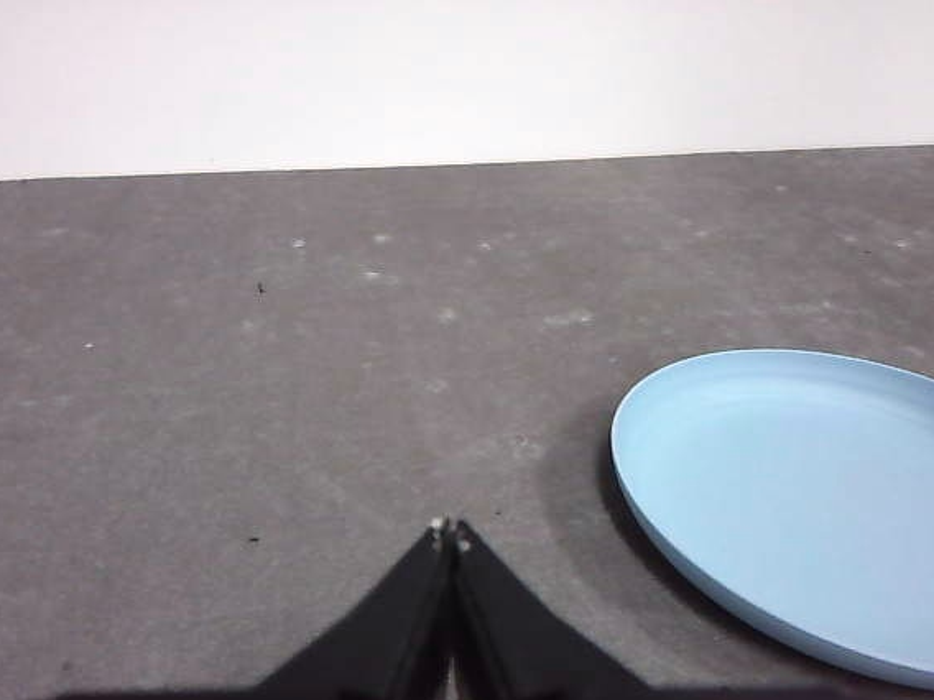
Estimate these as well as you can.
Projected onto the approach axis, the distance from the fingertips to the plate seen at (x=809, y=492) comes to 17.4cm.
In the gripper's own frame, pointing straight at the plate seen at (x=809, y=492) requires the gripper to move down.
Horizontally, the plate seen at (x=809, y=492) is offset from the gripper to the right.
